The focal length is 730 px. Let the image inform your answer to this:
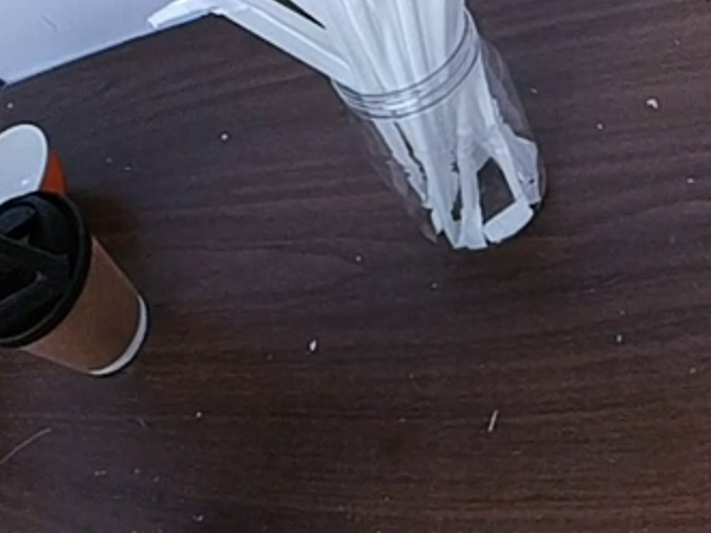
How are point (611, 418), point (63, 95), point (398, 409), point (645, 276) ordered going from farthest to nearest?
1. point (63, 95)
2. point (398, 409)
3. point (645, 276)
4. point (611, 418)

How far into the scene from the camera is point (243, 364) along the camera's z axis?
40.4cm

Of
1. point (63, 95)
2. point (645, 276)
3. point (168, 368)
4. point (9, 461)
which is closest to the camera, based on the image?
point (645, 276)

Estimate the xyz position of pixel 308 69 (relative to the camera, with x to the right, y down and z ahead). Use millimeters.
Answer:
(-35, -133, 488)

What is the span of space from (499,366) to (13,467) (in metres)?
0.336

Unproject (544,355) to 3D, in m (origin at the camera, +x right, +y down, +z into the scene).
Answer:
(0.088, 0.042, 0.332)

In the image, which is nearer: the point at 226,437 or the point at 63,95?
the point at 226,437

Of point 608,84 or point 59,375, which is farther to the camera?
point 59,375

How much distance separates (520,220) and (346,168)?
123 mm

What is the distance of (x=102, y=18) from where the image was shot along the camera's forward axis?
0.617 m

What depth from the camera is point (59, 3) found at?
60.5cm

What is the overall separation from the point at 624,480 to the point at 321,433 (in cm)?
15.2

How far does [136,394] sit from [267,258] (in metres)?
0.116

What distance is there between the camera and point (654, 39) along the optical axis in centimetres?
38.2

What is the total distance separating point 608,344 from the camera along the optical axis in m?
0.320

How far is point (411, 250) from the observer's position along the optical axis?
38.9cm

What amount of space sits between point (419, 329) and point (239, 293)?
0.390 ft

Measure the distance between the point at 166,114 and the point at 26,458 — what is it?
0.870 feet

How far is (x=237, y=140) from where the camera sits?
1.594 ft

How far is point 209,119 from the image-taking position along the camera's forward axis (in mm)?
508

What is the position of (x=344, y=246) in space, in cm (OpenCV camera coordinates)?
(-0.6, -1.1, 40.9)

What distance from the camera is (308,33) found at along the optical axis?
9.70 inches

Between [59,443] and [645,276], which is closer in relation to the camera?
[645,276]
